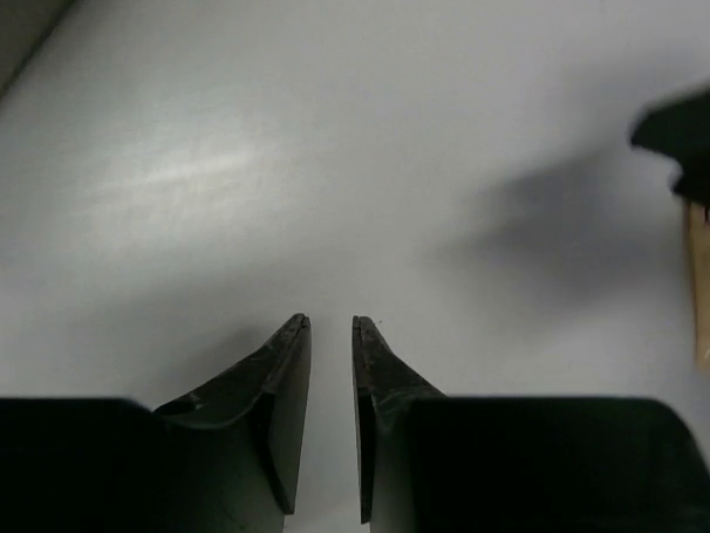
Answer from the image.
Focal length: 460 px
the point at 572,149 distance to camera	10.0 inches.
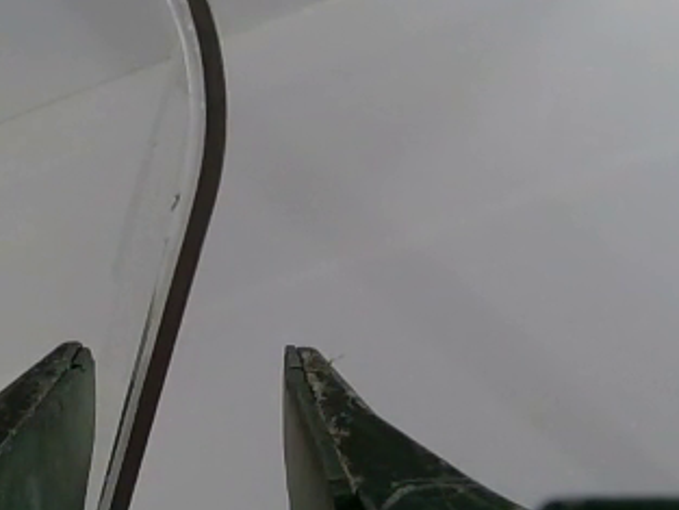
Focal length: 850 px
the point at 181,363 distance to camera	31.0 inches.
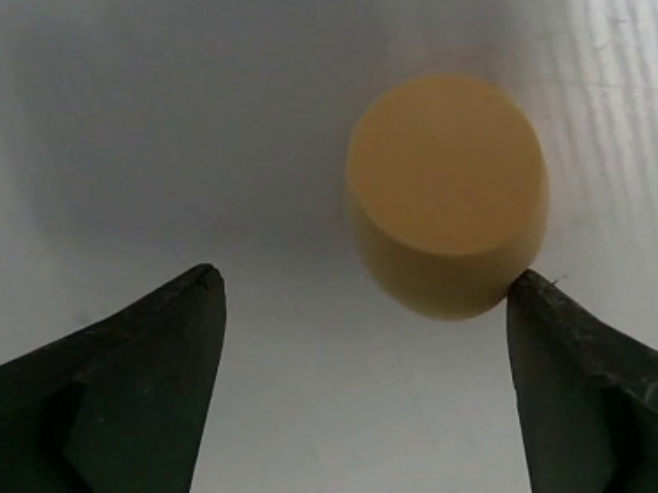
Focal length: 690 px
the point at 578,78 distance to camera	5.6 inches.
